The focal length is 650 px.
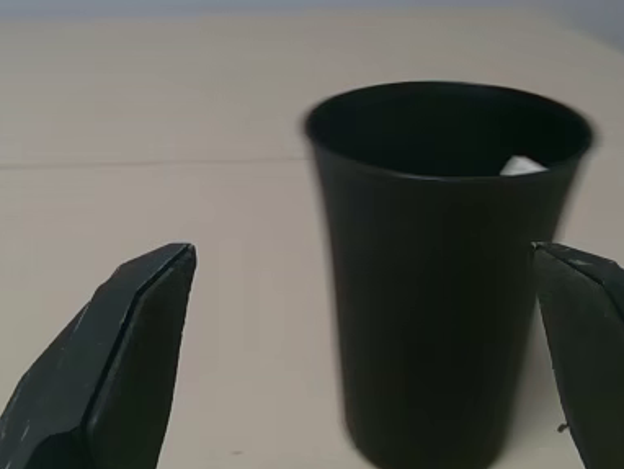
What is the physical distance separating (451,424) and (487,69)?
548 mm

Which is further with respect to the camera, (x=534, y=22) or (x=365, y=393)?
(x=534, y=22)

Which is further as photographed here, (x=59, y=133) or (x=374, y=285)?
(x=59, y=133)

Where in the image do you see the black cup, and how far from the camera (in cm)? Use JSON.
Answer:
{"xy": [445, 276], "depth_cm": 17.7}

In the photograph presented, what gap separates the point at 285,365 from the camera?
0.28 m

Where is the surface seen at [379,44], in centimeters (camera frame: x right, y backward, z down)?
(8.4, -79.4, -23.4)

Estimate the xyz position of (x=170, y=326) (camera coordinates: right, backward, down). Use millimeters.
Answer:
(-24, -110, 16)

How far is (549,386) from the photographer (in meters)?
0.26

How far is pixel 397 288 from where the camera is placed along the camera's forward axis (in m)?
0.19

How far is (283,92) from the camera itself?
0.62 metres

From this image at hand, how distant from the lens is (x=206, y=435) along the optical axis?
0.24 m

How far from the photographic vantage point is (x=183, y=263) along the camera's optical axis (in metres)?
0.12

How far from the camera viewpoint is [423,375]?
20.0cm

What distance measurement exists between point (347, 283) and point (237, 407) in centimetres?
8.6

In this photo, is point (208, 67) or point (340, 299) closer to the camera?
point (340, 299)

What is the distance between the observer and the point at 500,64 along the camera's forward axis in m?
0.70

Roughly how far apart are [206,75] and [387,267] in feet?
1.80

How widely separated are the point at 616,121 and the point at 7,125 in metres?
0.52
